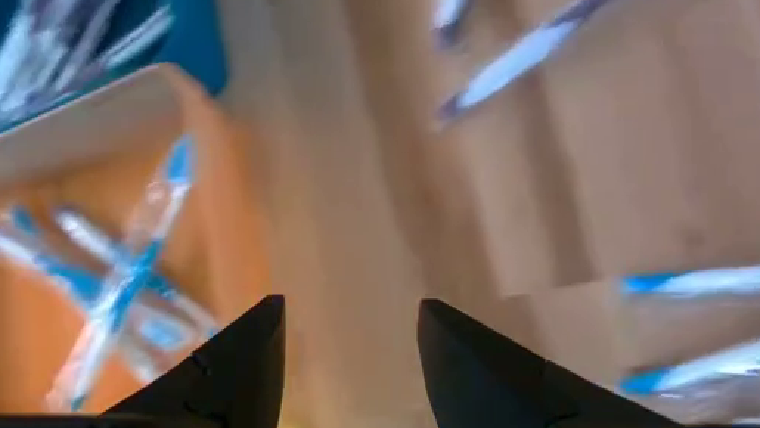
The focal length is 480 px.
### Can you tell how far the toothbrush at [529, 53] is from the camera? Roughly is fine. Write numbers in words.
Twenty-three centimetres

### Please say if the toothbrush at [529, 53] is on the left or right of the tool.
Right

### The toothbrush at [529, 53] relative to the end effector axis, up/down, as seen from the wrist camera? Roughly is fine. Write numbers in words.
Six centimetres up

